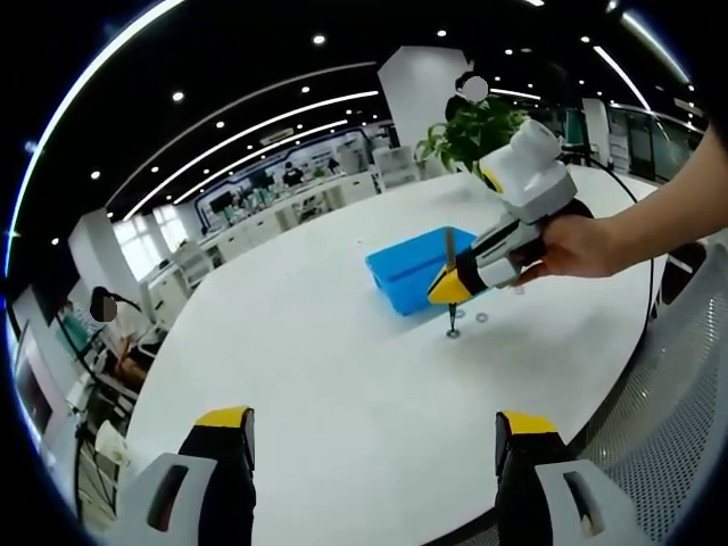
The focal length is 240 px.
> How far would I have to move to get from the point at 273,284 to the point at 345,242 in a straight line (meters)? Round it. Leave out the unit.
0.22
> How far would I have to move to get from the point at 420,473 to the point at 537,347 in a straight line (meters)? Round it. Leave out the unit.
0.17
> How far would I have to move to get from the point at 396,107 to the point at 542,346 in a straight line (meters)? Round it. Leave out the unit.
3.94
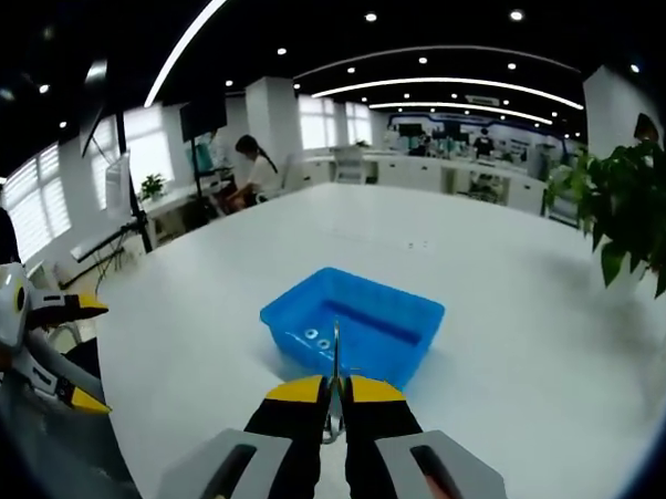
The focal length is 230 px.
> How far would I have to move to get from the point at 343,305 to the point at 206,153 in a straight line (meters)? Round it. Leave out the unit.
1.82
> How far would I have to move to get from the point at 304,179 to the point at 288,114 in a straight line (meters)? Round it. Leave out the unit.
1.54
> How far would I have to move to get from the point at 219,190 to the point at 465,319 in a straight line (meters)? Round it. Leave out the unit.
2.38
